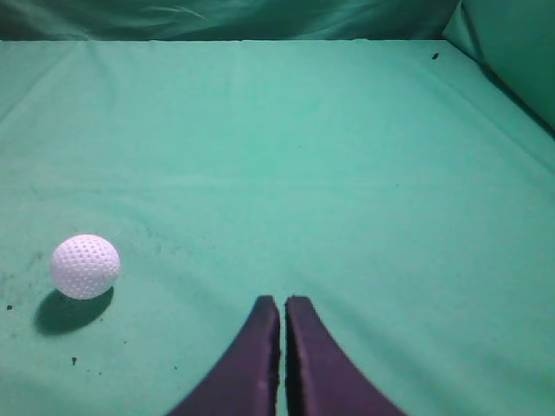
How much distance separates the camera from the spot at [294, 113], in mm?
Approximately 499 millimeters.
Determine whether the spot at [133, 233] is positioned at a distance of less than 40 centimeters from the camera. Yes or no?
Yes
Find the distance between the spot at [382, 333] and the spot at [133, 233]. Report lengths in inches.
Roughly 7.4 inches.
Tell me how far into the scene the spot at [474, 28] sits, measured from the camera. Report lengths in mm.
Estimated at 611 millimeters.
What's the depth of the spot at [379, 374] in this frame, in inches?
Maybe 10.3 inches.
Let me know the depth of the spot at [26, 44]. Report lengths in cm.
I'd estimate 62.0 centimeters.
